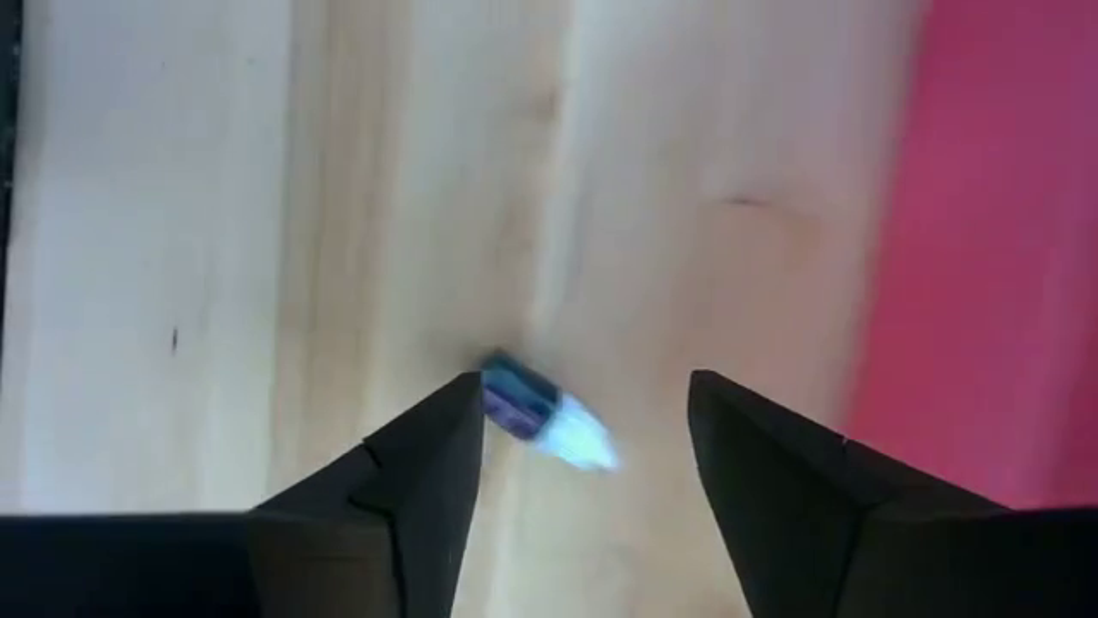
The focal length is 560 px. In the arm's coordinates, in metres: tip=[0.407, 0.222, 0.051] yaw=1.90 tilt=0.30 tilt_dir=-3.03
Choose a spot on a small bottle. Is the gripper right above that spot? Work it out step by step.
Small bottle: at (546, 412)
Going straight down, the gripper lands at: (568, 354)
Gap right in the image ~ -0.007 m
Gap up in the image ~ -0.014 m
Image right, in the arm's axes = (cos(yaw), sin(yaw)) = (cos(1.90), sin(1.90)) = (-0.323, 0.946)
Image up, in the arm's axes = (-sin(yaw), cos(yaw)) = (-0.946, -0.323)
Move = gap right * image right + gap up * image up = -0.007 * (-0.323, 0.946) + (-0.014) * (-0.946, -0.323) = (0.016, -0.002) m
Target = tip + move = (0.407, 0.222) + (0.016, -0.002) = (0.423, 0.220) m
Distance to move = sqrt(0.016**2 + (-0.002)**2) = 0.016 m
Lined up (within 0.02 m)? 0.016 < 0.02, so yes
